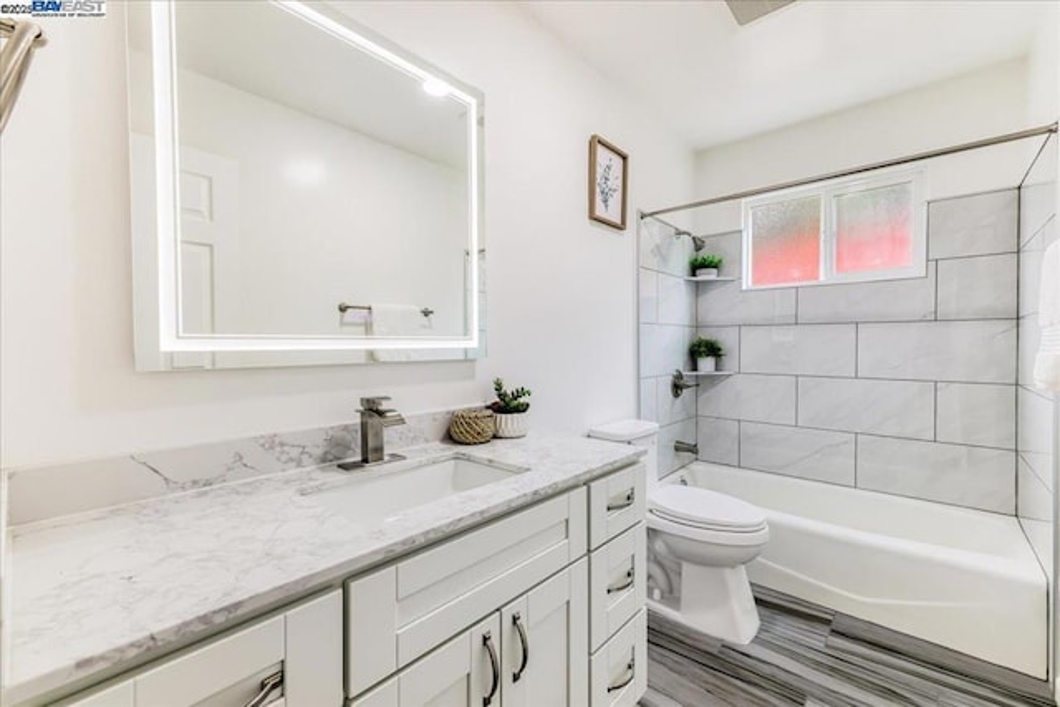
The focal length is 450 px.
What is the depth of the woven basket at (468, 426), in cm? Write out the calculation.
Opposite edges: (447, 428), (495, 428)
Physical size ≈ 15.5 cm
Size in the image = 495 − 447 = 48 px
Distance = focal length × physical size / size in the image = 450 × 15.5 / 48 = 145.3 cm
